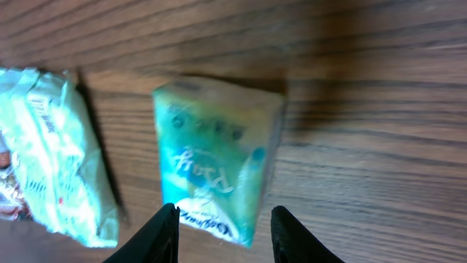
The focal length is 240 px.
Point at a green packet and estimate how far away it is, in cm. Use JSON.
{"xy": [217, 117], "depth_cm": 8.8}
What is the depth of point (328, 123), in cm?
10.3
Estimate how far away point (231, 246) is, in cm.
16.4
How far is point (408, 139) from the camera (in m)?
0.096
